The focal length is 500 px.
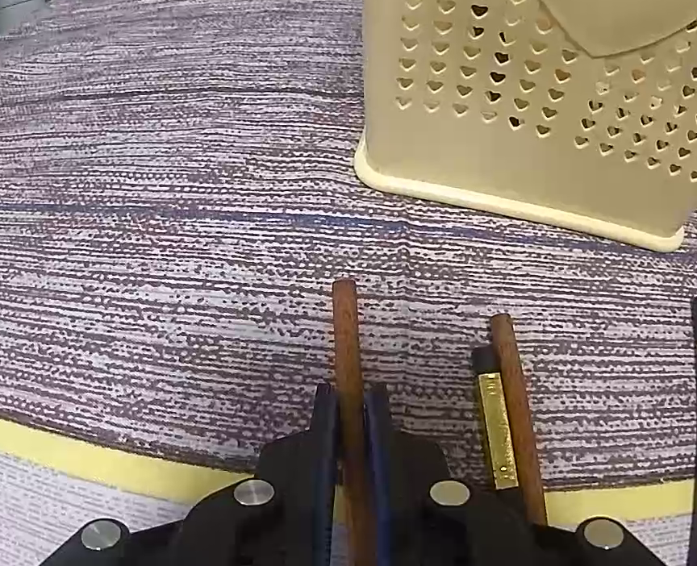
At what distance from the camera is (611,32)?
10.4 cm

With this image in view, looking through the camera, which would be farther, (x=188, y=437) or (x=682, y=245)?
(x=682, y=245)

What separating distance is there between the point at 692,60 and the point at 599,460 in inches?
4.55

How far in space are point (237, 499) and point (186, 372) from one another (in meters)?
0.07

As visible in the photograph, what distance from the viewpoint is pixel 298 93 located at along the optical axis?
20.9cm

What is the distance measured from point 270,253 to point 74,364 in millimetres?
73

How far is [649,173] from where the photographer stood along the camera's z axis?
0.14m

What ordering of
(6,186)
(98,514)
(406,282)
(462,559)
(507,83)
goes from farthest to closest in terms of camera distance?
(6,186) > (406,282) > (507,83) > (98,514) > (462,559)

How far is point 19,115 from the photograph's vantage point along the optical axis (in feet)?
0.69

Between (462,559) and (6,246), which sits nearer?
(462,559)

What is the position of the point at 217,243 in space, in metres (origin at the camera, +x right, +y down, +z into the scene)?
(-0.044, -0.013, 0.162)

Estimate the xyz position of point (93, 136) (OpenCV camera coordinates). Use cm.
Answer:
(-11.6, -6.6, 19.6)

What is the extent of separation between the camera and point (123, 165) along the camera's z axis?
18.2 cm

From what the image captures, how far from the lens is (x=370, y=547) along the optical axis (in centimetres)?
10.6

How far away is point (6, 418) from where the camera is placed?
123 millimetres

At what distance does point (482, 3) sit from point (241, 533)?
130 millimetres

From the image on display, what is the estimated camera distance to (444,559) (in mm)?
67

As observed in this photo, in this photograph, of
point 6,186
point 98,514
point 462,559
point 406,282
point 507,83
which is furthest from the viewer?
point 6,186

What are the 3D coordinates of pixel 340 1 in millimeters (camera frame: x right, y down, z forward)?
(-5, -171, 267)

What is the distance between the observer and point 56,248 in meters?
0.16

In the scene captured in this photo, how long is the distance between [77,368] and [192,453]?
0.155 feet

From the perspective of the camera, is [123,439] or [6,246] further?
[6,246]

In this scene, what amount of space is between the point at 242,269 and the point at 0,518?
0.366 ft
